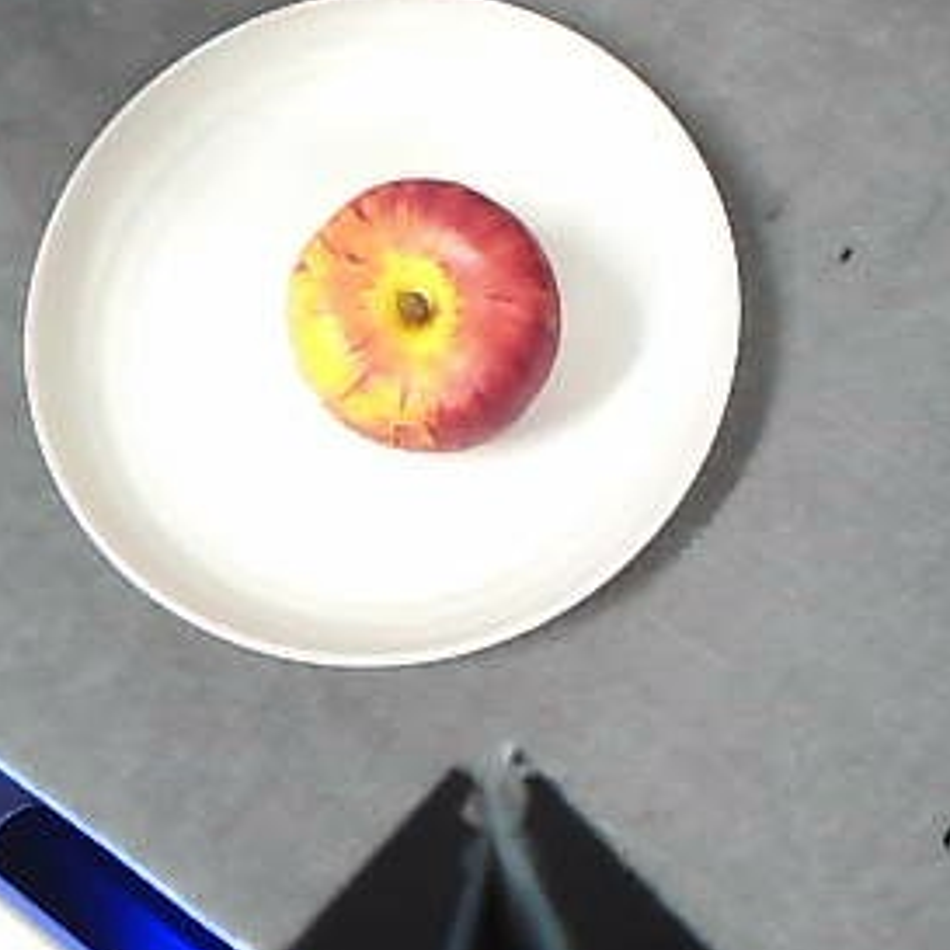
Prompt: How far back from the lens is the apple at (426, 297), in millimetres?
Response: Roughly 396 mm from the viewpoint.

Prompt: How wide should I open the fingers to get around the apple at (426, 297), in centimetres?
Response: Probably around 6.9 cm.

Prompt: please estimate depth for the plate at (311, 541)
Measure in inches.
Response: Maybe 17.1 in.

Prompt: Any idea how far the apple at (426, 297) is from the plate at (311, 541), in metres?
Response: Somewhere around 0.082 m.

